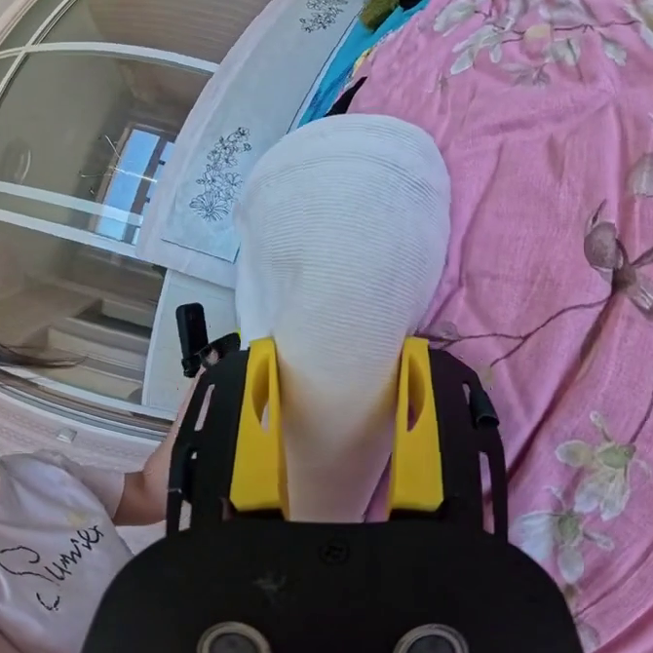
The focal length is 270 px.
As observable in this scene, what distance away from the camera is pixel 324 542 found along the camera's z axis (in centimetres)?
4.4

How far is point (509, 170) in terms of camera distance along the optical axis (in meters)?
0.139

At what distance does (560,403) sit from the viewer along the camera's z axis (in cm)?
8.9

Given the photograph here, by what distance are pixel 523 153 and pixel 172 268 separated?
1251 millimetres

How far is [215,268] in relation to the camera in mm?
1121

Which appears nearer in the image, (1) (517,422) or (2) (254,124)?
(1) (517,422)

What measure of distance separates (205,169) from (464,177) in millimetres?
1138

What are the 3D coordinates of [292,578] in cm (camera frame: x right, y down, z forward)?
(-0.7, 4.6, 3.7)

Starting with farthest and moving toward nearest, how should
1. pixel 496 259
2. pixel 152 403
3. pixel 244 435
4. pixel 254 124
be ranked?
pixel 152 403
pixel 254 124
pixel 496 259
pixel 244 435

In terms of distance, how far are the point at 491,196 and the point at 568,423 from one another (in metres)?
0.144

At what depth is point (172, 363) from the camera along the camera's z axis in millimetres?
1308

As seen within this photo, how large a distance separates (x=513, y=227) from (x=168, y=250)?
1235 millimetres

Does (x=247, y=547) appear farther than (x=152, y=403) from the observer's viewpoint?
No

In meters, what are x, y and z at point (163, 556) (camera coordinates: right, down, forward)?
(-0.035, 0.048, 0.039)

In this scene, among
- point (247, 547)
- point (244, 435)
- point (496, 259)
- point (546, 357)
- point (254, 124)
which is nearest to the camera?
point (247, 547)

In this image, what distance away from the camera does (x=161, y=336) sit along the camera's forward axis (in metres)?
1.245

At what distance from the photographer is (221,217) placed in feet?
3.486

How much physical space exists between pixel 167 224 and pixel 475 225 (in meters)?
1.199

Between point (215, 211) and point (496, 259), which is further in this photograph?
point (215, 211)

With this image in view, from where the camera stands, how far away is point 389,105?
0.314 metres

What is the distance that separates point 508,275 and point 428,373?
0.087 metres

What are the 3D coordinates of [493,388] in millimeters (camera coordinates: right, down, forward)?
(85, 31, 122)

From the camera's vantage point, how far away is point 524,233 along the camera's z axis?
124 mm
